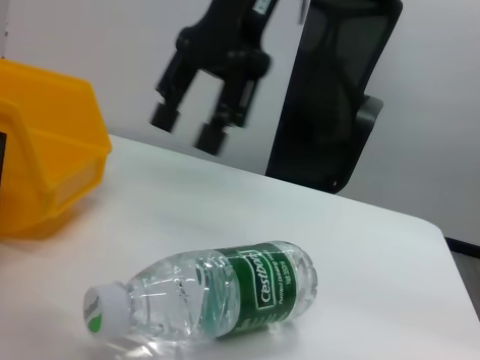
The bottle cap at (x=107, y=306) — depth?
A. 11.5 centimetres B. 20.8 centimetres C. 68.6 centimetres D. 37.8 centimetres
D.
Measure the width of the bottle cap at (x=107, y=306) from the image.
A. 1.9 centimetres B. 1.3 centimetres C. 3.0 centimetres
C.
